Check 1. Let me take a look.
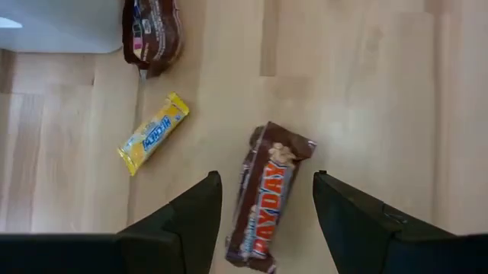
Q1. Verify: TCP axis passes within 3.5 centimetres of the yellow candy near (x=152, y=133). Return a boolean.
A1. False

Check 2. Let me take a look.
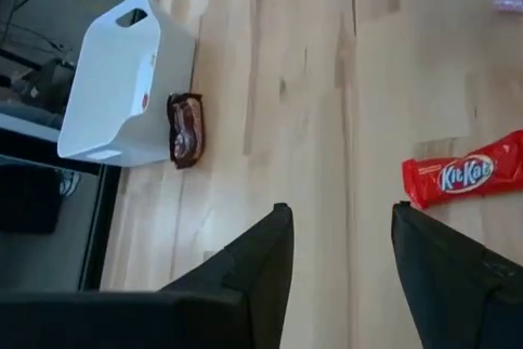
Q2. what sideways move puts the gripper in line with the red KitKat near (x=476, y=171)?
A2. 9.5 centimetres right.

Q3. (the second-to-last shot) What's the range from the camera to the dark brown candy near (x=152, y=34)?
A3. Approximately 16.3 centimetres.

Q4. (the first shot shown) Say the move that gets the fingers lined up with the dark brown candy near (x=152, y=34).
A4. 7.3 centimetres left, 6.5 centimetres up.

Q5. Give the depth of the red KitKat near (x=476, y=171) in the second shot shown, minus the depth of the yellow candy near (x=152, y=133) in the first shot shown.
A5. 4.9 centimetres.

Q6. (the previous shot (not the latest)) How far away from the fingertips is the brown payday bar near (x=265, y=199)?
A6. Approximately 4.2 centimetres.

